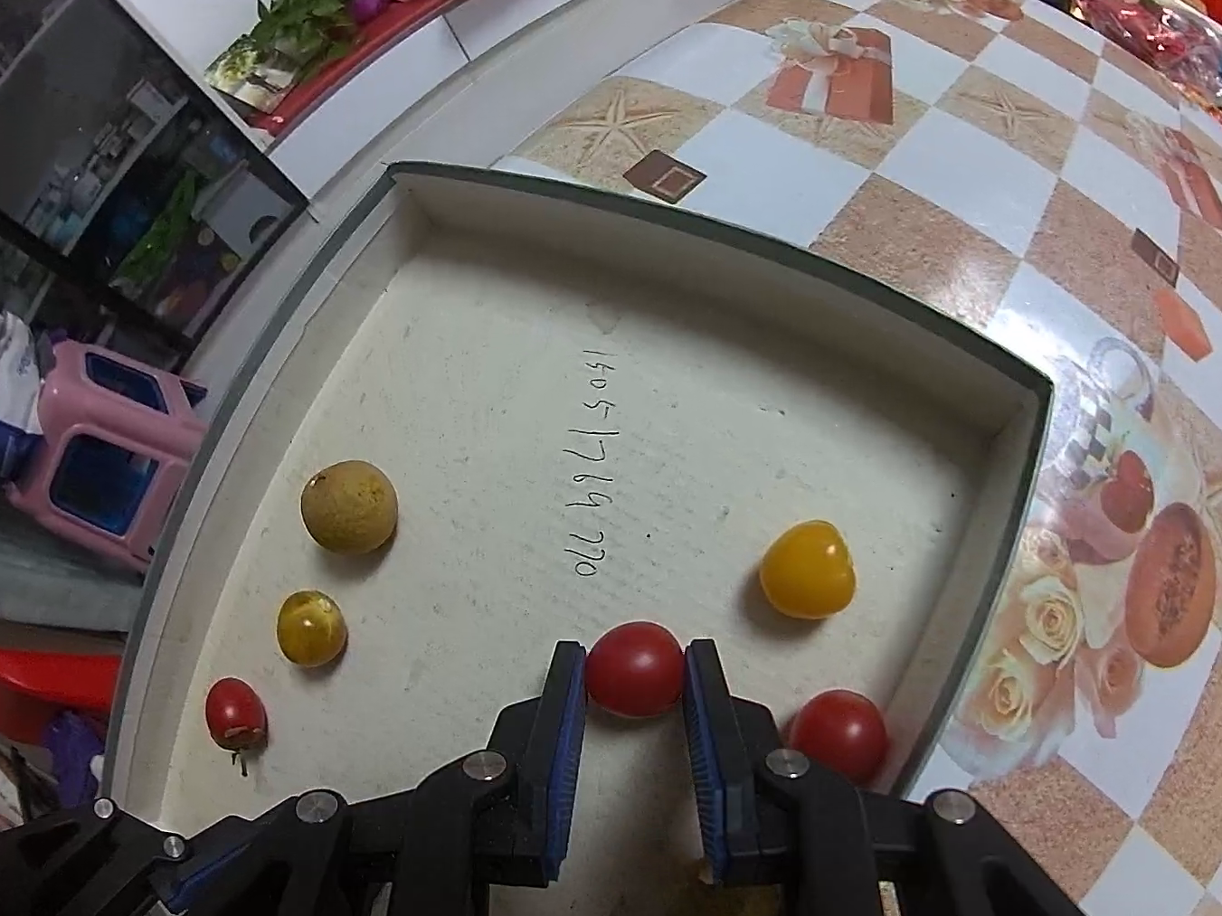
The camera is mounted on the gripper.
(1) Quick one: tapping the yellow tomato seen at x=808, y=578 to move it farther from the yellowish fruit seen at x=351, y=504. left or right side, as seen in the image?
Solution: Left.
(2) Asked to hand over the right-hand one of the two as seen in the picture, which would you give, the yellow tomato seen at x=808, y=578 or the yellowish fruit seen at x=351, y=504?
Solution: The yellow tomato.
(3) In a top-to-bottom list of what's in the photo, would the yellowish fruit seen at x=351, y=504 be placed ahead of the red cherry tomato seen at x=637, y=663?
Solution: Yes.
